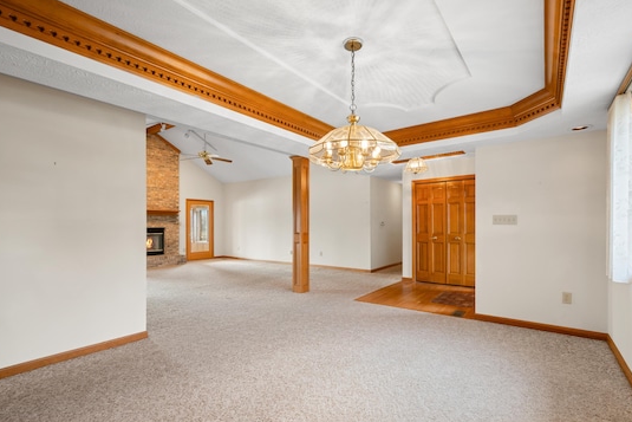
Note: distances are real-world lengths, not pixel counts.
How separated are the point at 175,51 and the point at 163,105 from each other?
0.54 meters

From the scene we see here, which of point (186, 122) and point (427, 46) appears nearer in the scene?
point (427, 46)

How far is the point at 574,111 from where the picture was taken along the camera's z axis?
2976 mm

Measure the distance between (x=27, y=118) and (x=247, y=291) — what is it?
3926 millimetres

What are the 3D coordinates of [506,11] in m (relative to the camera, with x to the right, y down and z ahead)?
(1.21, -1.26, 2.06)

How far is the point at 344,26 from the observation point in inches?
91.1

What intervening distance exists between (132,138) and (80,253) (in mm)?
1237

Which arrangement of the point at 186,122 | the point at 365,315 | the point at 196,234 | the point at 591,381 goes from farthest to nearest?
the point at 196,234
the point at 365,315
the point at 186,122
the point at 591,381

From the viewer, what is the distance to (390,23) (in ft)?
7.47

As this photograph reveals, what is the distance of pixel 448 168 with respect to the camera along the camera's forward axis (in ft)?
20.5

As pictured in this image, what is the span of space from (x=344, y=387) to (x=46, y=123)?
335 centimetres

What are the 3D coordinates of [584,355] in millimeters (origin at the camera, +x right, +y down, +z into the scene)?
(2530, 1363, 2921)

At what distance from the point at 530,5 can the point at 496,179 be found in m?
2.48

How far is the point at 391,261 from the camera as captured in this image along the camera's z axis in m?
8.68

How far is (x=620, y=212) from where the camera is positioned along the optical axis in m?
2.47

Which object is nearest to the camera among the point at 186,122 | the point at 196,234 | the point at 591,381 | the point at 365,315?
the point at 591,381

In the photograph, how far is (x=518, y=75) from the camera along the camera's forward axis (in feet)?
9.56

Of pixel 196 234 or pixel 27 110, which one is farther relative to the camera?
pixel 196 234

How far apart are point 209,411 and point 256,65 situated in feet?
8.94

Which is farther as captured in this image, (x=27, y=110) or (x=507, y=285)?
(x=507, y=285)

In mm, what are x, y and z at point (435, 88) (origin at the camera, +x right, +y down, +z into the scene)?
(1217, -1242, 3298)

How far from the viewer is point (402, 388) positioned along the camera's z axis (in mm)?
2363

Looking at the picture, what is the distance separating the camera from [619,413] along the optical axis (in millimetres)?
2006
